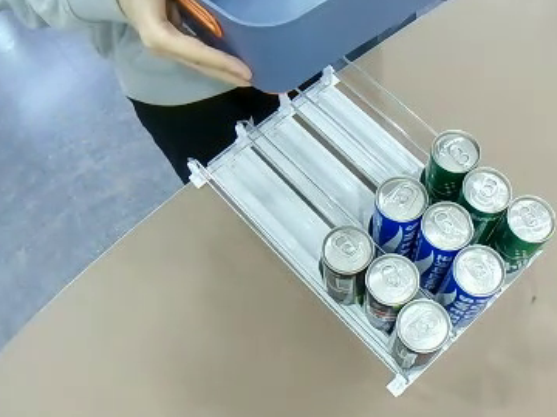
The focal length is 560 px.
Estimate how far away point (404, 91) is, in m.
0.738
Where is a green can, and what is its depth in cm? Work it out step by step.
Position in the image: (526, 226)
Edges: (504, 218), (542, 247)
Size in the image = √((542 − 504)² + (247 − 218)²) = 48 px
Physical size ≈ 4.8 cm
Depth = focal length × physical size ÷ size in the image = 560 × 4.8 ÷ 48 = 56.0 cm
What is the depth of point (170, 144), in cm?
85.0
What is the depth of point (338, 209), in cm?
67.9
